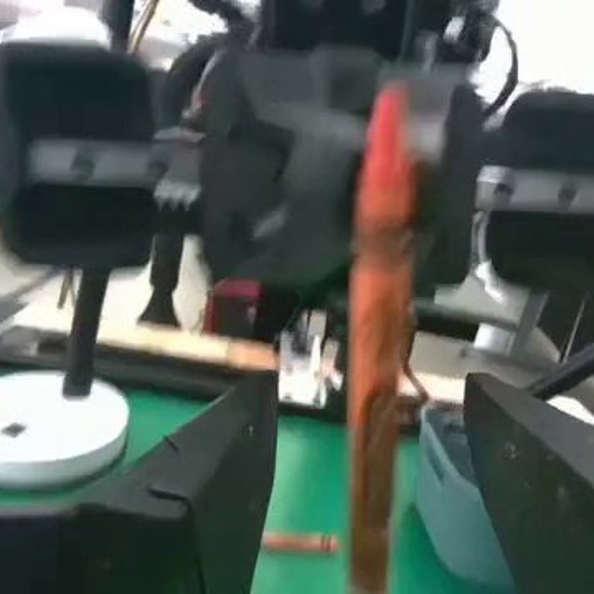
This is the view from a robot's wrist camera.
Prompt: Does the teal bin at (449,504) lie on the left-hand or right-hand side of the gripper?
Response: Right.

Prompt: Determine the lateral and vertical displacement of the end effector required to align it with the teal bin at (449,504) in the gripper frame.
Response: Right by 7.6 centimeters, then down by 20.2 centimeters.

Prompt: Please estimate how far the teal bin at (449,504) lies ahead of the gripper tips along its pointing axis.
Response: Roughly 20.3 centimeters.

